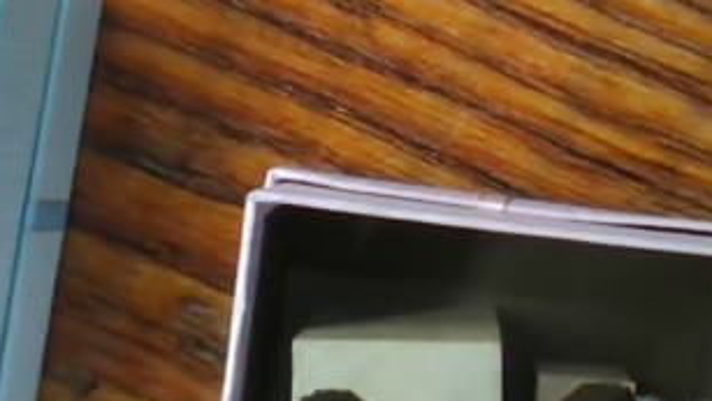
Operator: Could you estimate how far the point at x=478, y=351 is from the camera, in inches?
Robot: approx. 11.2in
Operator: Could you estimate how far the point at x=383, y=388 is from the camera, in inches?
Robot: approx. 11.3in
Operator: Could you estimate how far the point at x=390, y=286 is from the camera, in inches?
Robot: approx. 13.5in
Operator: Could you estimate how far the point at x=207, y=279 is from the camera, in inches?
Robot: approx. 14.1in
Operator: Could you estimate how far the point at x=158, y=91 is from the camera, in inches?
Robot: approx. 14.1in
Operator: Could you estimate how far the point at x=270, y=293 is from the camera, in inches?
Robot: approx. 13.2in
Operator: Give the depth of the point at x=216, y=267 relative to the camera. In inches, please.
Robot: approx. 14.1in
